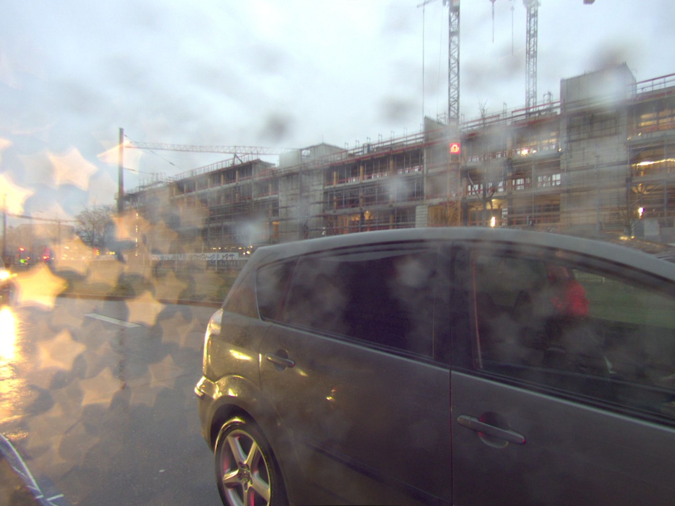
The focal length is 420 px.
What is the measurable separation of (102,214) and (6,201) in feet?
118

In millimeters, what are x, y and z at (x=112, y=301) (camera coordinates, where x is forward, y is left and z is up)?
(14636, 7599, -1609)

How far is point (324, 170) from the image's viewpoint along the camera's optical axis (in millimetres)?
65583

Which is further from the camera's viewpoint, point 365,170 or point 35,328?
point 365,170

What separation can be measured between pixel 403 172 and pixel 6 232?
5178 centimetres

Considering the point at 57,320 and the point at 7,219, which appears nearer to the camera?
the point at 57,320

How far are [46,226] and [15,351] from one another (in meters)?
36.9

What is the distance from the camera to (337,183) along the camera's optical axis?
6402 cm

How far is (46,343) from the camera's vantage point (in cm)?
750

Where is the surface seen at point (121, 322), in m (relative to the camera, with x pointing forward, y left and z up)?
(9.70, 4.85, -1.53)

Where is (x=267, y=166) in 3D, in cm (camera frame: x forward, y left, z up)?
(8054, 1315, 1592)

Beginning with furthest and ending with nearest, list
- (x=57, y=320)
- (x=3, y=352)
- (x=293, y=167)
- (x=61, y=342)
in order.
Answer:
(x=293, y=167) → (x=57, y=320) → (x=61, y=342) → (x=3, y=352)

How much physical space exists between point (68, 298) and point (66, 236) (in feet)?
89.4

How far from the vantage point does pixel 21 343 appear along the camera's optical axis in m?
7.63

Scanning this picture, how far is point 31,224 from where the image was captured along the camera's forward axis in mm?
45224

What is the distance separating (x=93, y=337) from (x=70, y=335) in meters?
0.47

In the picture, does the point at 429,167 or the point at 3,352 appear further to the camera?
the point at 429,167

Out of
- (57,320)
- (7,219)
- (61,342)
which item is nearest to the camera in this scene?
(61,342)

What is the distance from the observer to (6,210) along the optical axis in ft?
183

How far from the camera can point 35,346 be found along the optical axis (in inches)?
284

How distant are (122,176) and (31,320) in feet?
64.7

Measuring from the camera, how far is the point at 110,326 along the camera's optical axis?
30.3 ft

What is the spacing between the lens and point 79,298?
15.4 m
